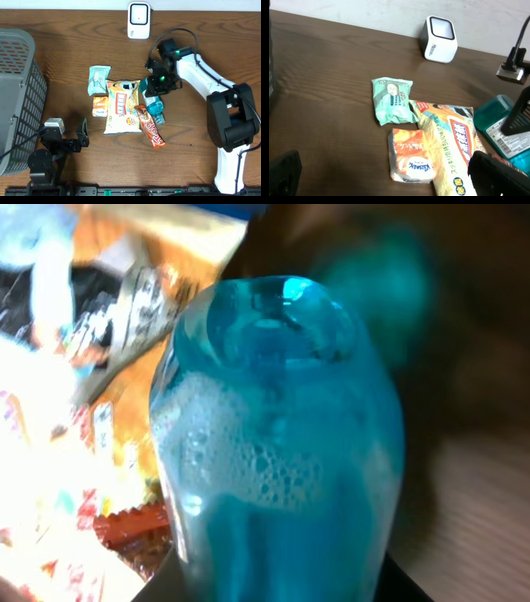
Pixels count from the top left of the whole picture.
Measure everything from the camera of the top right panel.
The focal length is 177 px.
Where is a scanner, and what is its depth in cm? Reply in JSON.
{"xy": [439, 37], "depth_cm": 46.2}
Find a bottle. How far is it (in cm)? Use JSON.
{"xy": [513, 138], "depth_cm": 28.6}
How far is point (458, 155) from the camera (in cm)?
22.3
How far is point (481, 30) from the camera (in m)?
0.592
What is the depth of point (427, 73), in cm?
44.6
